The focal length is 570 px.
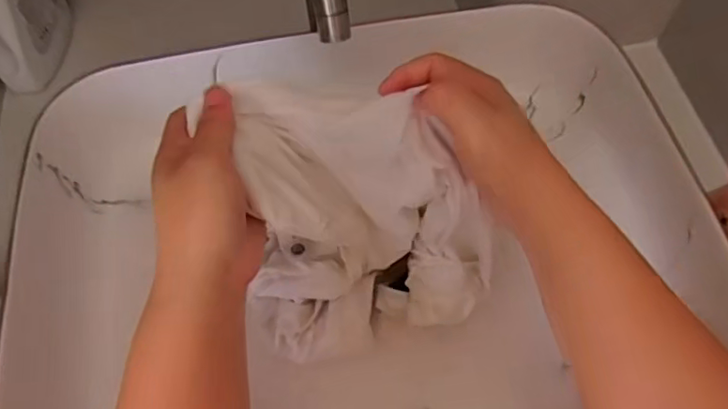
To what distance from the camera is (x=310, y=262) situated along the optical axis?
1.453ft

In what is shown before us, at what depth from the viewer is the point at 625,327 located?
0.305 m

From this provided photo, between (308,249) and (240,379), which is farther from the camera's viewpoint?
(308,249)

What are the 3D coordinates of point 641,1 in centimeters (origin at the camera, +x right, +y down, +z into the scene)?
(30.9, -22.6, 63.4)

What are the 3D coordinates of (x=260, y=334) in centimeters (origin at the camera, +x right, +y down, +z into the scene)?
(-8.4, 10.6, 46.3)

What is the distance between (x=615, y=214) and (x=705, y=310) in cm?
11.9

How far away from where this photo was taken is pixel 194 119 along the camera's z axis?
1.112 ft

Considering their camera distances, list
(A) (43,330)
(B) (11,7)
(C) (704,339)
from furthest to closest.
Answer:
(B) (11,7) → (A) (43,330) → (C) (704,339)

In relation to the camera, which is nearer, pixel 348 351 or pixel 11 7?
pixel 348 351

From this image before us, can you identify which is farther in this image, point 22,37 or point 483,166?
point 22,37

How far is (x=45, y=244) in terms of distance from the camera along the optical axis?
16.75 inches

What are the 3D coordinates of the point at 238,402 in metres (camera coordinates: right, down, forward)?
(-0.069, 0.109, 0.312)

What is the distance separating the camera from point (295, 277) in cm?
44.5

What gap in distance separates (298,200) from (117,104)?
0.251 meters

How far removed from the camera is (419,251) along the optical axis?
1.470 ft

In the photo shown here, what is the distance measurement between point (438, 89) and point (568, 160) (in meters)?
0.289

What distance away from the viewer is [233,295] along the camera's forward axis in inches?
12.34

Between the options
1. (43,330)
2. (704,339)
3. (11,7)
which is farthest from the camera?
(11,7)

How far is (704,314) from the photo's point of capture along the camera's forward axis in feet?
1.358

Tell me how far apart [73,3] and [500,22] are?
51.0cm

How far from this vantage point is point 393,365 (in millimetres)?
453

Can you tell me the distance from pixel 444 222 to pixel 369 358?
135 millimetres

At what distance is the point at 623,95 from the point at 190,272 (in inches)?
15.24
